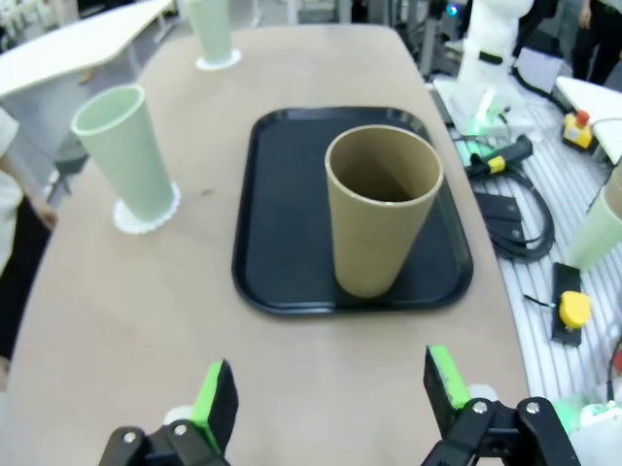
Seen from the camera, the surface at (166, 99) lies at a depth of 60 centimeters.
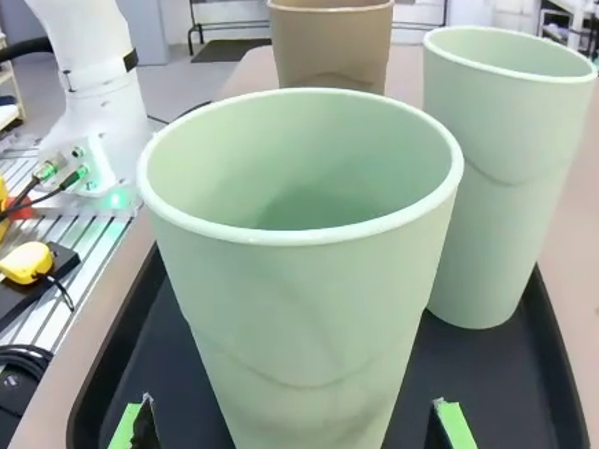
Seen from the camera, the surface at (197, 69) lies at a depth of 344 centimeters.
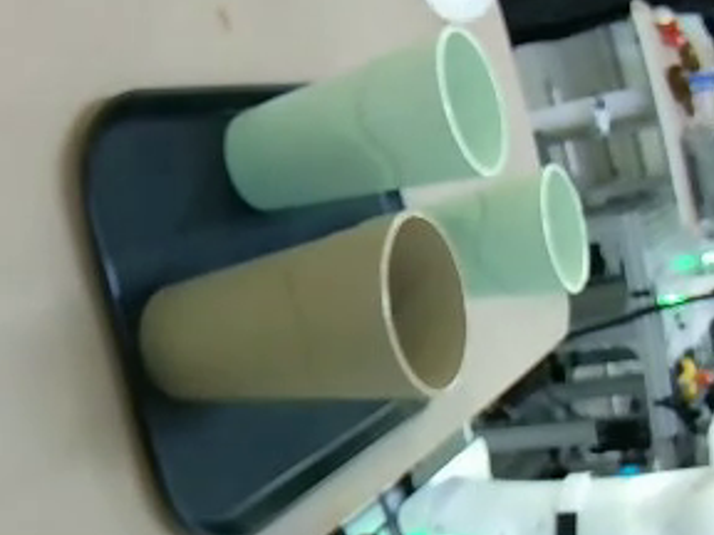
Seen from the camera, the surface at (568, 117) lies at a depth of 228 centimeters.
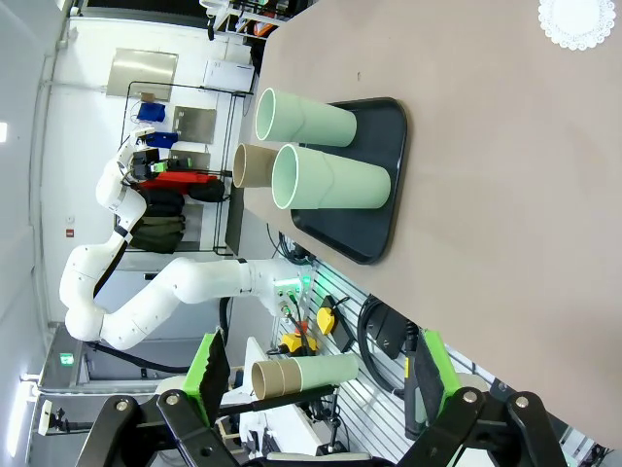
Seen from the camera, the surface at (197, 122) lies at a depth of 391 centimeters.
